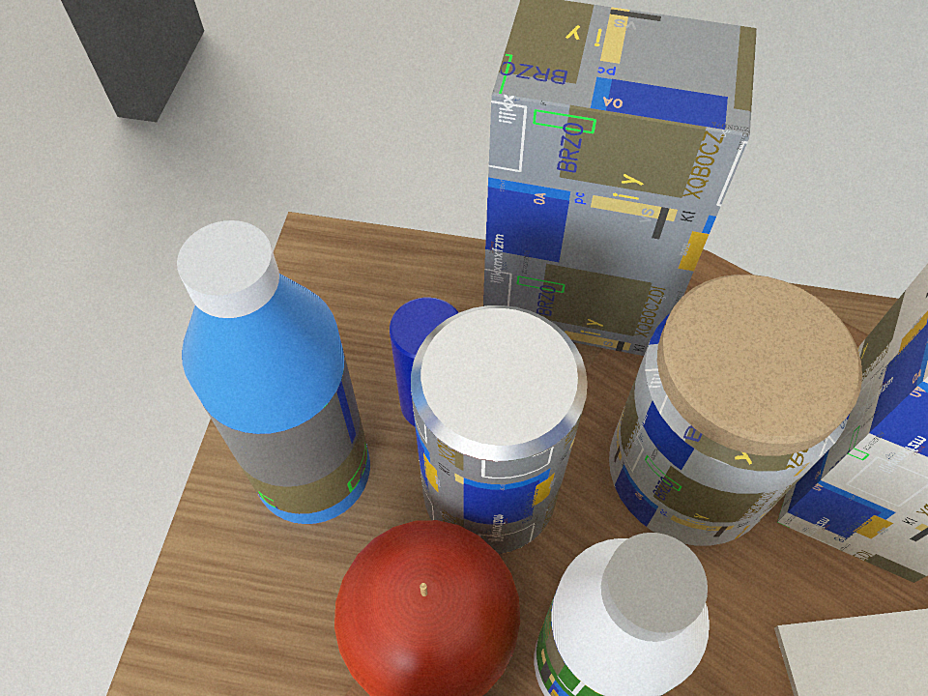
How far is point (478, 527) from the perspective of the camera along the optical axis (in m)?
0.349

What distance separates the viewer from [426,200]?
1.656m

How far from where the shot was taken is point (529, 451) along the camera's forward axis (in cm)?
28.4

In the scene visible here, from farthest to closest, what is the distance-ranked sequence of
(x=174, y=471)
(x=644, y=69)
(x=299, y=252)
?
(x=174, y=471) → (x=299, y=252) → (x=644, y=69)

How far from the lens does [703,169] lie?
1.043 feet

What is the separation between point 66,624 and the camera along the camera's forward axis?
1.224 metres

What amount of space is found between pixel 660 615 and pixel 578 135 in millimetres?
182

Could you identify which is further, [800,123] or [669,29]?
[800,123]

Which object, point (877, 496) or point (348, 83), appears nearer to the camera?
point (877, 496)

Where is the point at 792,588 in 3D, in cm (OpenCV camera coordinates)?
(15.4, 11.3, 37.8)

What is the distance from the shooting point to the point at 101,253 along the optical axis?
158.5 cm

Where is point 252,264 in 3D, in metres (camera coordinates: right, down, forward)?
(-0.067, -0.027, 0.257)

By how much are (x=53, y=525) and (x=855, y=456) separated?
1.304 metres

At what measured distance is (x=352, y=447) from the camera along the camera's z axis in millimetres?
359

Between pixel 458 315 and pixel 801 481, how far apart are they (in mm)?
190

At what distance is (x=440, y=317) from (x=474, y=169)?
54.45 inches

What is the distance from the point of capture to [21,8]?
196.8 centimetres
